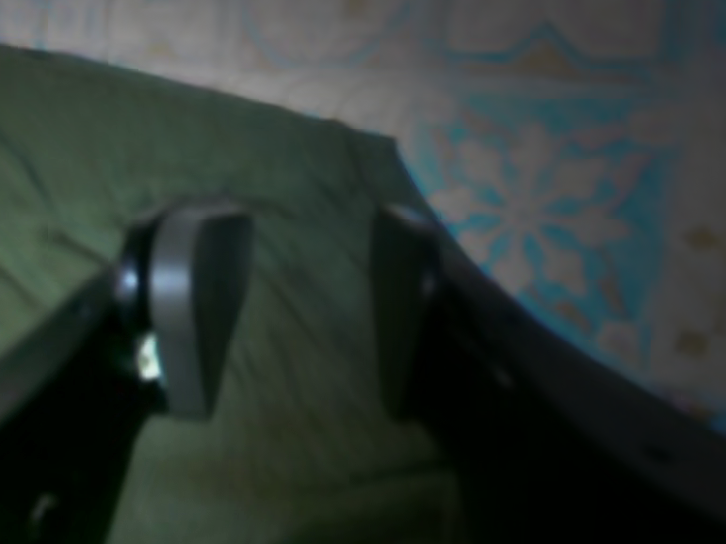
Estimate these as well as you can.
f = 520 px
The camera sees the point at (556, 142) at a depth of 19cm.
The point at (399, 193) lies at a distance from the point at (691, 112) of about 9cm.
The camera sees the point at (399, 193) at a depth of 20cm.
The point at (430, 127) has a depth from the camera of 20cm.
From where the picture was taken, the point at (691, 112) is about 17cm away.
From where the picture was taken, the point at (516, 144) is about 19cm away.
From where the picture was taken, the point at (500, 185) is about 19cm away.
